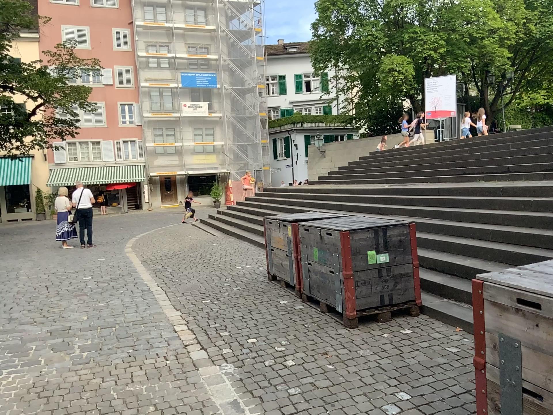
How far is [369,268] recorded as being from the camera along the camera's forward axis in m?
4.42

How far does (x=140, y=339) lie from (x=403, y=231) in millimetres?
2765

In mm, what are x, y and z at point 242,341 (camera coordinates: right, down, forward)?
(-273, 1220, 4199)

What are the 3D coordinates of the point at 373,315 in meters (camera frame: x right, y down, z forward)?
(1.00, 1.06, 4.52)

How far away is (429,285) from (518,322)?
3.07 metres

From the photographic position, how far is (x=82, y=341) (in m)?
4.41

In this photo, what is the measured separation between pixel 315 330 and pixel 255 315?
2.77 feet

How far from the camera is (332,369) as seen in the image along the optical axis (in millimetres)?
3459

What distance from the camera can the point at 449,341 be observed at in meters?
3.81

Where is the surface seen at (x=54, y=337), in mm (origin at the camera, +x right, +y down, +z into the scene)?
(-2158, 1282, 4562)

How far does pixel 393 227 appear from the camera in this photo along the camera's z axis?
4.50 metres

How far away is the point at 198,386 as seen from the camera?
334 centimetres

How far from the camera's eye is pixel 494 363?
86.7 inches

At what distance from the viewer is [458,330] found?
4031mm

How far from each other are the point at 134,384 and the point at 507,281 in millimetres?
2655

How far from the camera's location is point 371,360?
140 inches
